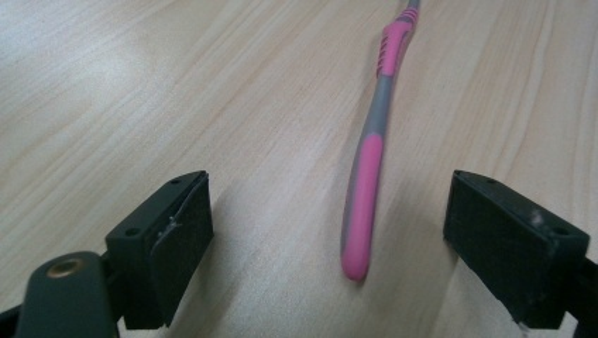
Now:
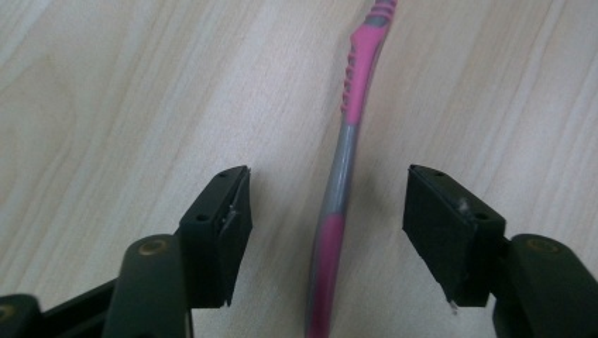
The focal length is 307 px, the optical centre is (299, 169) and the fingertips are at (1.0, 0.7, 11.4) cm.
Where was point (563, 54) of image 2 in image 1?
[565, 49]
